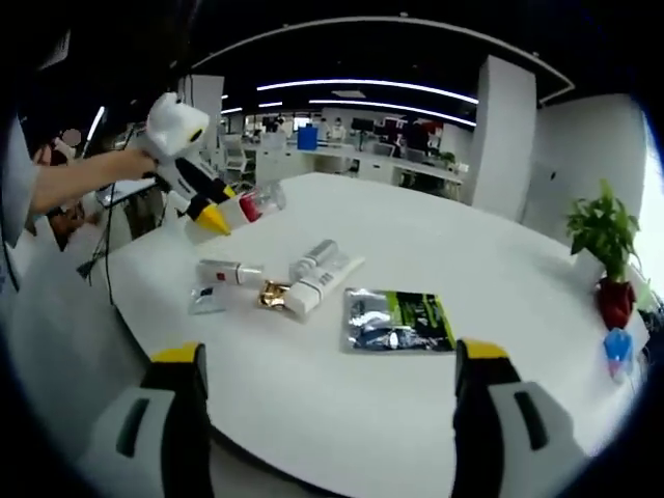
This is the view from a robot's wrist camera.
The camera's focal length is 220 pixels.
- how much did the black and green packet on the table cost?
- can't tell from the photo
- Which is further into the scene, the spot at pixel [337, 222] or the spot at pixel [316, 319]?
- The spot at pixel [337, 222]
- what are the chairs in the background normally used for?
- sitting on
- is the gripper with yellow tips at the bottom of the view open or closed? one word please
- open
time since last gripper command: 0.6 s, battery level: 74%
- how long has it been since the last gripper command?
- it's been 0.6 s since the last gripper command.
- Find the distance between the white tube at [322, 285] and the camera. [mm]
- 299 mm
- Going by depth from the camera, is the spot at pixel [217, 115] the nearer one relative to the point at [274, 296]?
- No
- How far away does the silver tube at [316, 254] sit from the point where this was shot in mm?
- 367 mm
